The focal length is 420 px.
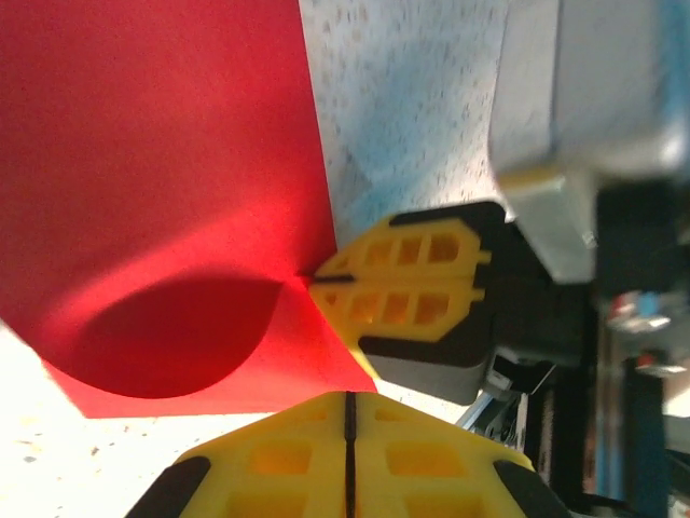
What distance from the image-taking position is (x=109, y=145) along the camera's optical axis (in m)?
0.097

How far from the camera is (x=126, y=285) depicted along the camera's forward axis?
0.109 m

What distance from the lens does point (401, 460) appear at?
0.227ft

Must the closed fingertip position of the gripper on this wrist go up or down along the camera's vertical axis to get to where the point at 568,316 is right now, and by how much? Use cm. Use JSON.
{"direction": "up", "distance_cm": 2.0}

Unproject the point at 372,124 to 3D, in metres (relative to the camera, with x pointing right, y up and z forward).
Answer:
(0.010, 0.049, 0.154)

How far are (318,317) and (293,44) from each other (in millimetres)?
93

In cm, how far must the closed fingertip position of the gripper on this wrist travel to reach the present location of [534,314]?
5.1

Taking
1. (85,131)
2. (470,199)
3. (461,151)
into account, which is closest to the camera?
(85,131)

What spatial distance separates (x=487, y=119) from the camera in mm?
208

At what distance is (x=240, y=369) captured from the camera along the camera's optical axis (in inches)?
5.38

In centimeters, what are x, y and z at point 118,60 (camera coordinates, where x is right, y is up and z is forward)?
(-5.1, 4.4, 9.2)

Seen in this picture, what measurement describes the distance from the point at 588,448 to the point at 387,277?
6.8 centimetres

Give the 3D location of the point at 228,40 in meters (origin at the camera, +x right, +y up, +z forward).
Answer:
(-0.030, 0.056, 0.108)

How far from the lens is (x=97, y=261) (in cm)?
10.3

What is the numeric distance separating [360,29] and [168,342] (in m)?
0.115

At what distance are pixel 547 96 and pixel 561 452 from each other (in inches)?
3.66

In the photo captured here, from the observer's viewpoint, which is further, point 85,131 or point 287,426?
point 85,131

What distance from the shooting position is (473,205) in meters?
0.128

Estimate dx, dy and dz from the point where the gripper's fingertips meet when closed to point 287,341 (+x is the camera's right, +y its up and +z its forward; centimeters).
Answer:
(-2.2, 0.5, 5.6)

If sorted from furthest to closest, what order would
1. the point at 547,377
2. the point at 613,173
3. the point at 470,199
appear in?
the point at 470,199, the point at 547,377, the point at 613,173

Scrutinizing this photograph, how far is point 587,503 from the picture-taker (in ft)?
0.328

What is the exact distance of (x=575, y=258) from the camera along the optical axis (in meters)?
0.062

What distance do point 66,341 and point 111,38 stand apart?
72 mm

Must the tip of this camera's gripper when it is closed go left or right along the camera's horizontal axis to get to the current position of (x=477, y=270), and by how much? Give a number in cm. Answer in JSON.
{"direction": "right", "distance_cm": 3.6}

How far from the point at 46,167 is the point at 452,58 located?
0.151 metres

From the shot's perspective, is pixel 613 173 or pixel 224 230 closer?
pixel 613 173

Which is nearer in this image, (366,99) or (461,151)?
(366,99)
